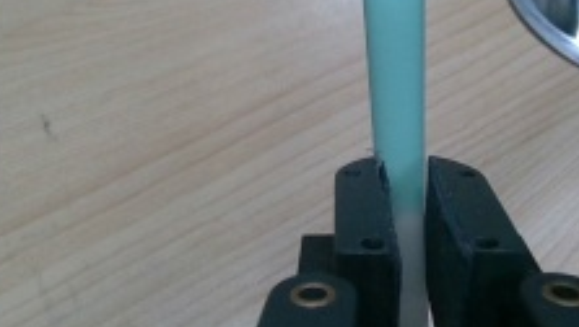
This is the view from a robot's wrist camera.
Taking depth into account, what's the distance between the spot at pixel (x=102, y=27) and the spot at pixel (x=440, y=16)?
Around 0.162m.
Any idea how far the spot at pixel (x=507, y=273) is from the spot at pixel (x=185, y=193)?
Around 0.164m.
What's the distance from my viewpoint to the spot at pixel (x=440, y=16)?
Around 0.269m.
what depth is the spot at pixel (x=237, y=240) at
Around 0.209m.
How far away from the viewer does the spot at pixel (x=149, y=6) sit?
Around 0.286m.
